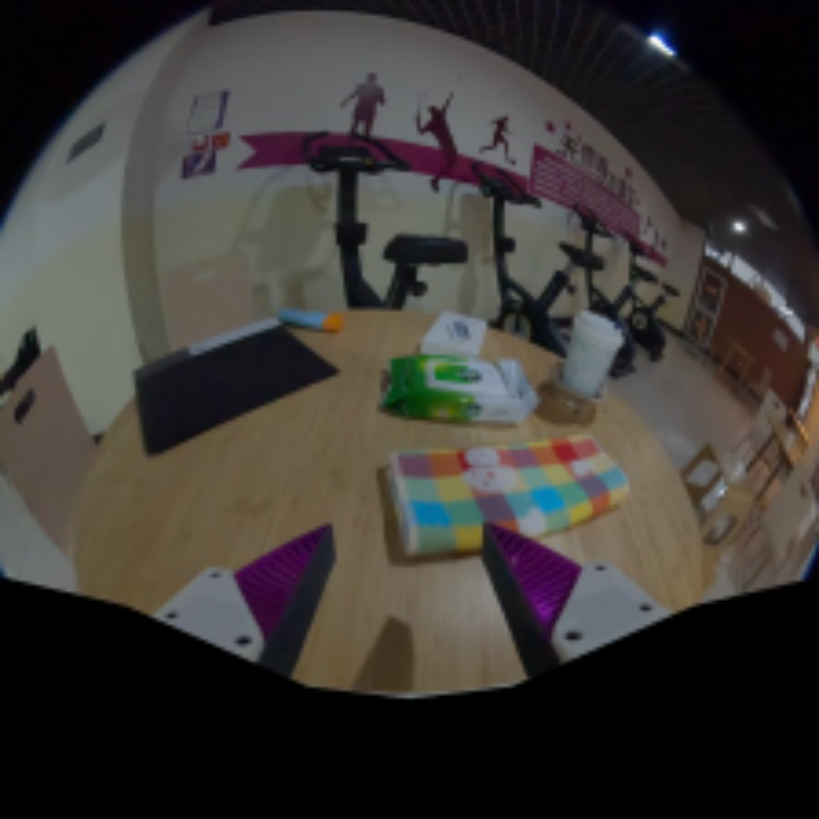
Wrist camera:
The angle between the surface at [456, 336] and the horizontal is 4°.
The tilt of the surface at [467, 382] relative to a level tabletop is 5°.
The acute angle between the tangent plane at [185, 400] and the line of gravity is 86°.
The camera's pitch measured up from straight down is 53°.
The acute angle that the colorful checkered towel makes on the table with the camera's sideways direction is 13°.
